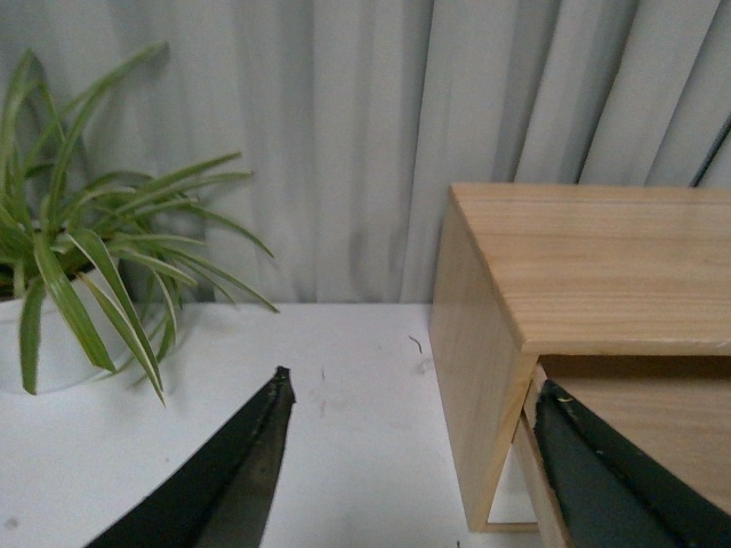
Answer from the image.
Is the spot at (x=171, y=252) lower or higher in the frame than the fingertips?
Higher.
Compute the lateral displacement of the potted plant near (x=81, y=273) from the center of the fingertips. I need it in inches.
Left by 11.0 inches.
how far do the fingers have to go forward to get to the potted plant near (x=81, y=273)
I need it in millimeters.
300 millimeters.
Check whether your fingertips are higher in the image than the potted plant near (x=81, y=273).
No.
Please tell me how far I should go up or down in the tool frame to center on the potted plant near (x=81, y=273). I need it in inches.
Down by 5.5 inches.
